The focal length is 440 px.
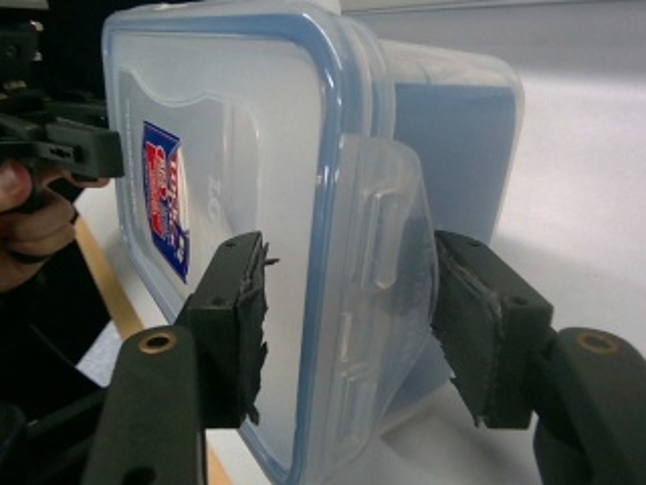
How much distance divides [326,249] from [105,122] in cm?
23.2

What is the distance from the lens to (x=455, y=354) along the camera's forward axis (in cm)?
8.9

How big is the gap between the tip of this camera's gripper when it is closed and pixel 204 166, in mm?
78

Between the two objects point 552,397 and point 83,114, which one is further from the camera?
point 83,114

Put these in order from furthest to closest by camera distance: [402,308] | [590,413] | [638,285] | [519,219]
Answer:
[519,219] > [638,285] > [402,308] > [590,413]

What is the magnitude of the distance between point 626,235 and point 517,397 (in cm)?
10.4

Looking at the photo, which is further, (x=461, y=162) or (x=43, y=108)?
(x=43, y=108)

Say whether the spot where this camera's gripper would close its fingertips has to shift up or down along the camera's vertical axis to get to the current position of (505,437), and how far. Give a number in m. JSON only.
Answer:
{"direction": "down", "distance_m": 0.055}

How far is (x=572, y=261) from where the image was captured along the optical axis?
155 mm

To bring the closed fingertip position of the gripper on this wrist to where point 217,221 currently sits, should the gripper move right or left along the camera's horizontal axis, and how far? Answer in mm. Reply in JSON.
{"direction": "left", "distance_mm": 45}

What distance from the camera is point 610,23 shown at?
0.632 feet

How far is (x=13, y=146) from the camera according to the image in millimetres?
214

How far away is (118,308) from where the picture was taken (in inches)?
12.21

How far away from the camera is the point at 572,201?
16.5cm

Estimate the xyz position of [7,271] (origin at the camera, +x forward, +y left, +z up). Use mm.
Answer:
(293, 217, -20)

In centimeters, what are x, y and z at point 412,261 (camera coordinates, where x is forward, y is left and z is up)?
(9.2, -1.9, -0.4)

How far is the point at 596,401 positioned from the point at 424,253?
0.043m

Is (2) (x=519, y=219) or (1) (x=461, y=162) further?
(2) (x=519, y=219)

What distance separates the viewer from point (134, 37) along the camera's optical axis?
193mm

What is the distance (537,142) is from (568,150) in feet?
0.043

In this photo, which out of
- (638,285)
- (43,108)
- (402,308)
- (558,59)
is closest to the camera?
(402,308)

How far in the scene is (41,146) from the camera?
0.215 metres

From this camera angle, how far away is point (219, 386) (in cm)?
7.2

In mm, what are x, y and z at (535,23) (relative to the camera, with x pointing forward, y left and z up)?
(217, -105, 108)

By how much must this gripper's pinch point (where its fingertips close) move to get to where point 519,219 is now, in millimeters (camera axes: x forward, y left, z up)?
(61, -71, 16)

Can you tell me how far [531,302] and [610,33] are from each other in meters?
0.178
